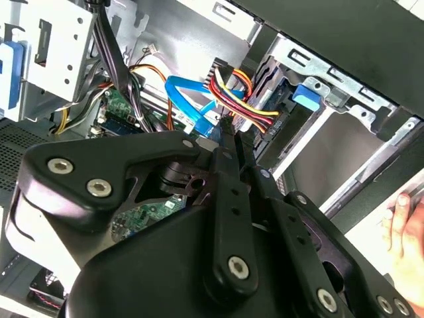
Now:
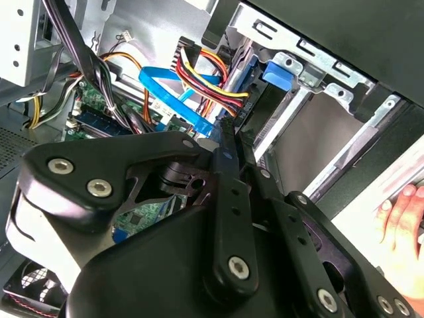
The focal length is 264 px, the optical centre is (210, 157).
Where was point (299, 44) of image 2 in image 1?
[330, 71]
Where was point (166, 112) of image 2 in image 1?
[189, 122]
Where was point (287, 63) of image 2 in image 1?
[316, 86]
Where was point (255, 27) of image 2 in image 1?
[290, 55]
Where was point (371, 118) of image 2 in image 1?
[392, 137]
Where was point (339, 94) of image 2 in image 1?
[362, 115]
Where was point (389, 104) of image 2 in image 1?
[409, 125]
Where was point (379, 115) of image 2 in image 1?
[399, 135]
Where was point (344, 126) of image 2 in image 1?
[362, 142]
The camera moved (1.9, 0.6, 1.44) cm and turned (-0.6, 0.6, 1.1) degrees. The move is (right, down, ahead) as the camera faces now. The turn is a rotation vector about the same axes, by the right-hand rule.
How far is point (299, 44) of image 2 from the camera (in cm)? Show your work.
In image 1: (330, 71)
Lens distortion: small
With the camera's turn undone = (330, 71) rotated by (0.6, -0.6, -1.1) degrees = (325, 66)
Parallax in x = 325 − 299 = 26 px
Pixels from centre = 325 − 210 = 115 px
Depth = (focal length × move right − pixels from centre × move ahead) ÷ parallax = (264 × 1.9 − 115 × 1.44) ÷ 26 = (501.6 − 165.6) ÷ 26 = 336 ÷ 26 = 12.9 cm
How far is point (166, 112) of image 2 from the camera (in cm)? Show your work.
In image 1: (189, 122)
Lens distortion: small
With the camera's turn undone = (189, 122) rotated by (0.6, -0.6, -1.1) degrees = (185, 120)
Parallax in x = 185 − 166 = 19 px
Pixels from centre = 185 − 210 = -25 px
Depth = (focal length × move right − pixels from centre × move ahead) ÷ parallax = (264 × 1.9 − (-25) × 1.44) ÷ 19 = (501.6 − (-36)) ÷ 19 = 537.6 ÷ 19 = 28.3 cm
